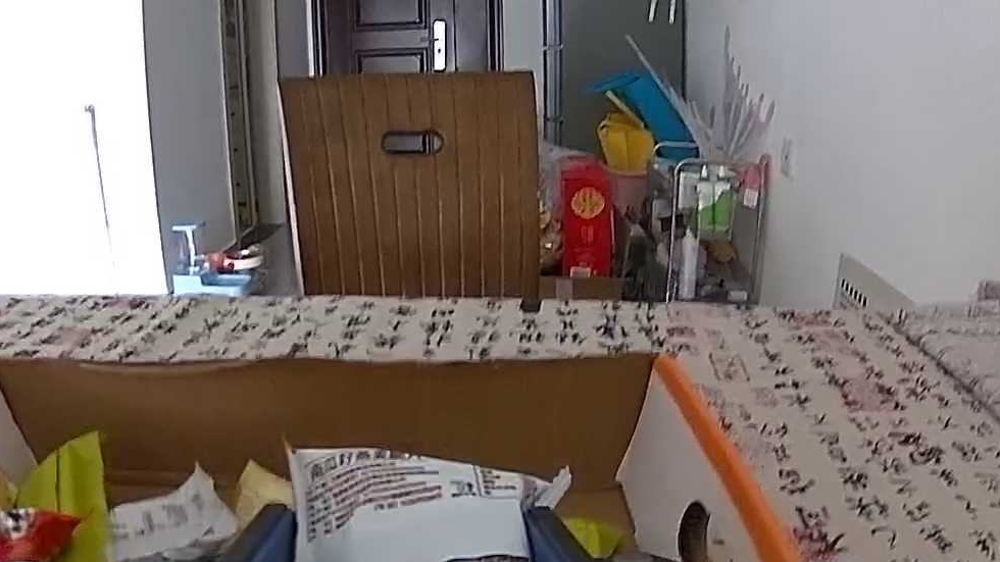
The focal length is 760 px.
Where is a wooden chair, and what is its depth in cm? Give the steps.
Pixel: (411, 185)
Edges: (291, 190), (538, 185)
Apparent size = √((538 - 291)² + (190 - 185)²) = 247 px
Physical size ≈ 36.7 cm
Depth = focal length × physical size / apparent size = 760 × 36.7 / 247 = 112.9 cm
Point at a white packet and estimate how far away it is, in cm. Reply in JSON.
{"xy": [406, 552], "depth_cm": 12.7}
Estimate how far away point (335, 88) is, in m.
1.07
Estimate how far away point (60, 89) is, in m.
2.52
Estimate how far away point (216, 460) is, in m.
0.34
